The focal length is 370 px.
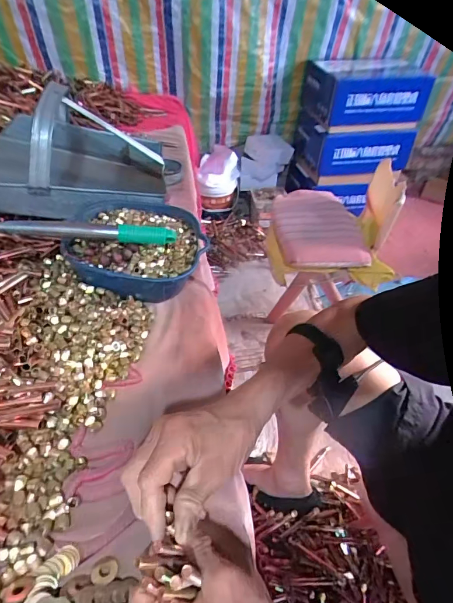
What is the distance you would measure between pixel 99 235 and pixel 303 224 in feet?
2.40

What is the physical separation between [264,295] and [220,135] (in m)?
0.85

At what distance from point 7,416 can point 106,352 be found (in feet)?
0.45

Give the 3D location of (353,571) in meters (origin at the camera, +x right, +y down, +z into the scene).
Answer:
(0.236, 0.503, 0.690)

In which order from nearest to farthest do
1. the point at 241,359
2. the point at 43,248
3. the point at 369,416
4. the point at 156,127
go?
the point at 369,416 → the point at 43,248 → the point at 241,359 → the point at 156,127

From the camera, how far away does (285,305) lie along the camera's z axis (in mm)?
1179

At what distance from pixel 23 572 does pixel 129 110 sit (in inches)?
52.51

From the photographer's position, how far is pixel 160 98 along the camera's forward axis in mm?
1452

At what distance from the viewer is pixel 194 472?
31.4 centimetres

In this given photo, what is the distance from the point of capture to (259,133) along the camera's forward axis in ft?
5.65

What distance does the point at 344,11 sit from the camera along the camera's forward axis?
4.878ft

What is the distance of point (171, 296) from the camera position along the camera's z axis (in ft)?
2.04

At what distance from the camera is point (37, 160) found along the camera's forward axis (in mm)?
644

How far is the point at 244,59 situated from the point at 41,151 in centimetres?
121.1

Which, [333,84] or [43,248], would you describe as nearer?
[43,248]

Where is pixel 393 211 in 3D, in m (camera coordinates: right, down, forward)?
(0.424, -0.230, 0.945)

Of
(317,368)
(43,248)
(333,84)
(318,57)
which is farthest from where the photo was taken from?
(318,57)

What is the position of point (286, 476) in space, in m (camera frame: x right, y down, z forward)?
(0.120, 0.350, 0.743)

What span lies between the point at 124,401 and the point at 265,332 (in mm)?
767

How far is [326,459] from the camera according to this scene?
90.7cm

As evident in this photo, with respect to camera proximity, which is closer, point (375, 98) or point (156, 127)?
point (156, 127)

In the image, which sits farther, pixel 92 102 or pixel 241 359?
pixel 92 102

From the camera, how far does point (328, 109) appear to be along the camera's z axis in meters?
1.47
